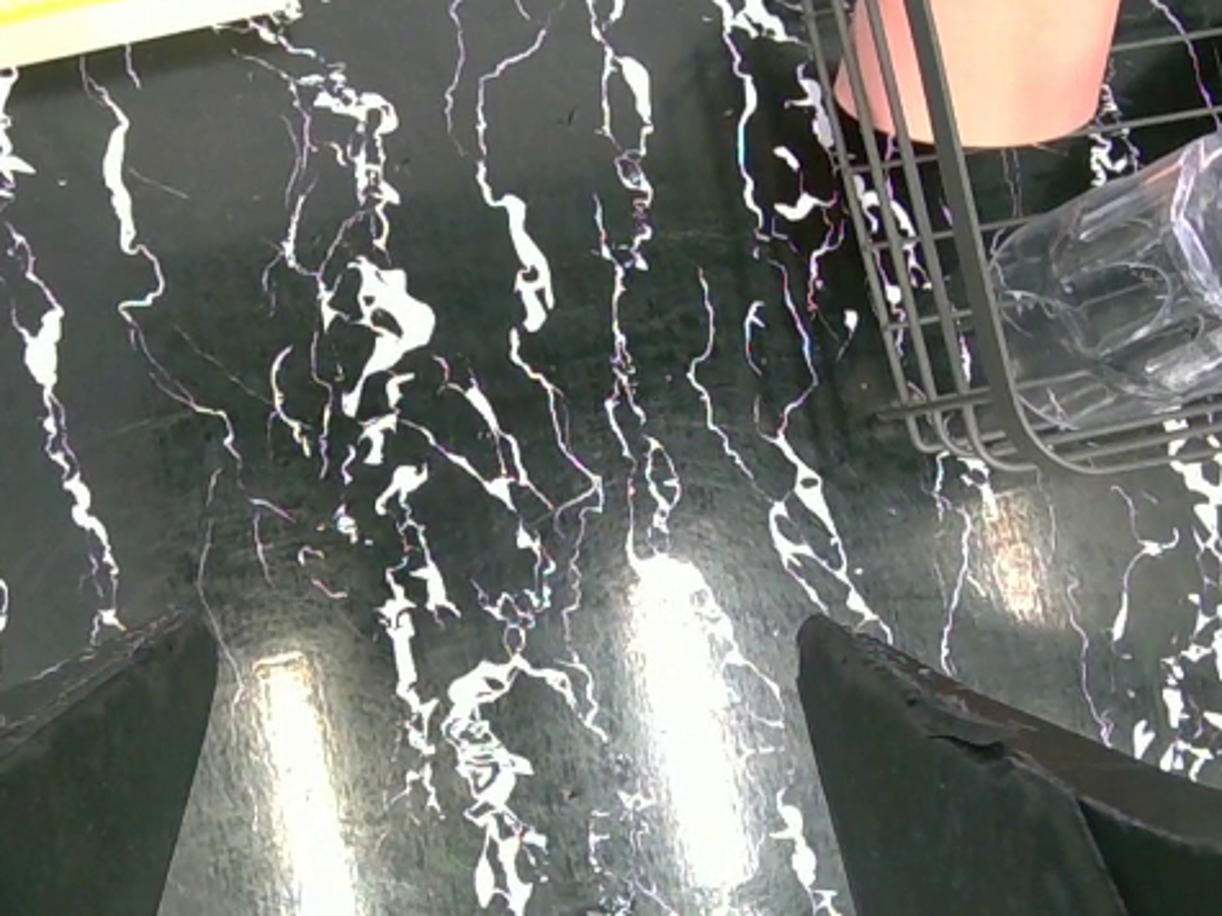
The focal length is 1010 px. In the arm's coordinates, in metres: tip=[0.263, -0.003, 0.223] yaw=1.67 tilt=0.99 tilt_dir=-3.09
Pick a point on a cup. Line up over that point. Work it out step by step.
Cup: at (984, 9)
Going straight down, the gripper lands at: (468, 634)
Offset right in the image ≈ 0.151 m
Offset up in the image ≈ 0.191 m
Image right, in the arm's axes = (cos(yaw), sin(yaw)) = (cos(1.67), sin(1.67)) = (-0.099, 0.995)
Image up, in the arm's axes = (-sin(yaw), cos(yaw)) = (-0.995, -0.099)
Move = offset right × image right + offset up × image up = 0.151 × (-0.099, 0.995) + 0.191 × (-0.995, -0.099) = (-0.205, 0.131) m
New position = tip + move = (0.263, -0.003) + (-0.205, 0.131) = (0.058, 0.128) m
Distance to move = √((-0.205)² + 0.131²) = 0.243 m
Lined up already (within 0.02 m)? 0.243 ≥ 0.02, so no
